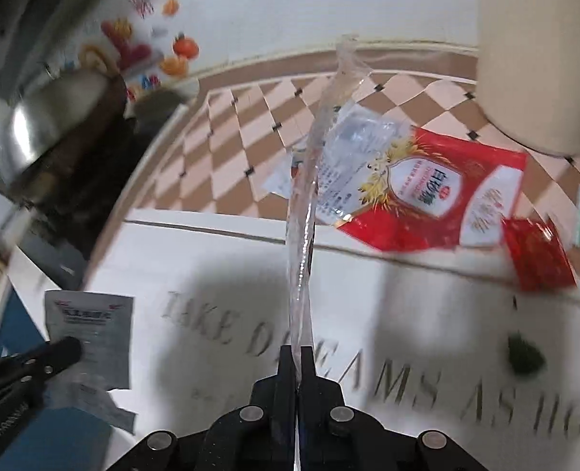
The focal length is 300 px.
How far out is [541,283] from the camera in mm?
168

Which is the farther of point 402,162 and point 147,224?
point 147,224

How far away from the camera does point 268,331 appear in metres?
0.233

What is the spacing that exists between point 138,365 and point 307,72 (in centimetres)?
48.5

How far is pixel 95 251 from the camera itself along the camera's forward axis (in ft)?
1.340

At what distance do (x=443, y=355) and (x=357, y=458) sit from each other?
15.4 cm

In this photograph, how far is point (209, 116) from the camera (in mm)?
490

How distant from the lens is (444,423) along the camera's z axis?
147 millimetres

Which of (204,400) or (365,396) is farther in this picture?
(204,400)

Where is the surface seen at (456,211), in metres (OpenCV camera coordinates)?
(0.144, -0.025, 0.230)

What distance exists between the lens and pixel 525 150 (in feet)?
0.778

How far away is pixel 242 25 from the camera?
424 millimetres

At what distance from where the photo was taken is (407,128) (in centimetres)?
30.3

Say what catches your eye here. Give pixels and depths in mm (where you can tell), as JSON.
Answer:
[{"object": "small red sachet", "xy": [537, 256], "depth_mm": 180}, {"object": "dark green scrap", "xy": [522, 356], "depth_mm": 148}, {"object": "cream cylinder", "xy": [541, 49]}, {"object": "clear plastic wrapper", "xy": [309, 183]}]

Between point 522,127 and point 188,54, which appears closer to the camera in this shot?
point 522,127

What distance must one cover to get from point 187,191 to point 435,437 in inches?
15.26

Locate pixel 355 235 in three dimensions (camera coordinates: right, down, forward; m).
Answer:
(0.056, -0.001, 0.252)

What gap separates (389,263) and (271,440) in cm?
18.6
